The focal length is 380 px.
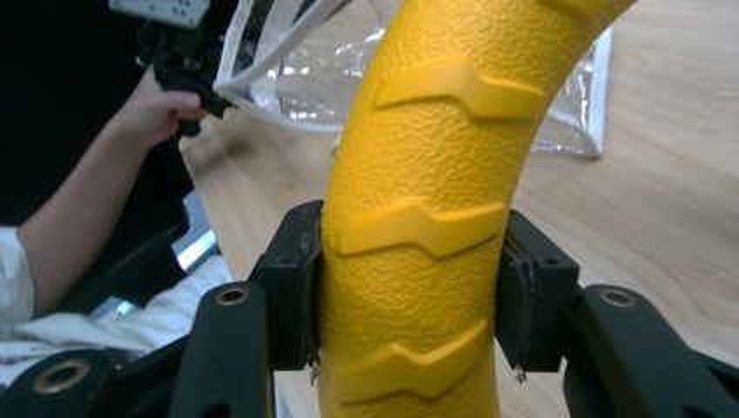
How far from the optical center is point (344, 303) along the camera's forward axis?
0.074m

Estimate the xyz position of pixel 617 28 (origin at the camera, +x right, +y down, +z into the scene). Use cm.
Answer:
(22.6, -16.4, 34.1)

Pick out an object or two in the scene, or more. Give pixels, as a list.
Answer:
- ring (419, 235)

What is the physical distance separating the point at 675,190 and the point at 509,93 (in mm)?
246

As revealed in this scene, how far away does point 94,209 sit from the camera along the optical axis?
474 millimetres

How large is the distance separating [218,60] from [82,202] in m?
0.249

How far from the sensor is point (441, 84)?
0.062 meters

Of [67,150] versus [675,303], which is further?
[67,150]

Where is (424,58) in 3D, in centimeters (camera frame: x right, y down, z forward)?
(0.9, -2.5, 6.3)

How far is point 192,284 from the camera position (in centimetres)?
46.4

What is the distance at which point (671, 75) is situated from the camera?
0.950 feet

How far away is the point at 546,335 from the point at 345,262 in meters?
0.041

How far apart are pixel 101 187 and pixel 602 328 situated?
55.2 cm

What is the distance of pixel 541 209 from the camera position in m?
0.271

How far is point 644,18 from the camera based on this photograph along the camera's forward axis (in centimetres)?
33.5

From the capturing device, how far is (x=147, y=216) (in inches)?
22.15

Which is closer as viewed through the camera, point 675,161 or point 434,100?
point 434,100

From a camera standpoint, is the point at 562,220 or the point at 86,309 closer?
the point at 562,220
